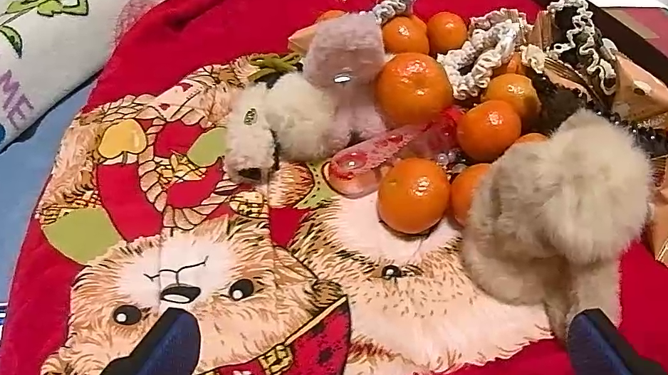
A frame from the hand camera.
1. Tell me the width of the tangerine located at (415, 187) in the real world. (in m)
Probably around 0.036 m.
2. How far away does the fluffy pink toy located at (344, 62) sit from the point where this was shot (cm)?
Roughly 21.7 cm from the viewpoint.
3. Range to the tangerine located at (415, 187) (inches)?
8.3 in, roughly.
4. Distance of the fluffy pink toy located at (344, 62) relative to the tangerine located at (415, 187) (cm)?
7.4 cm
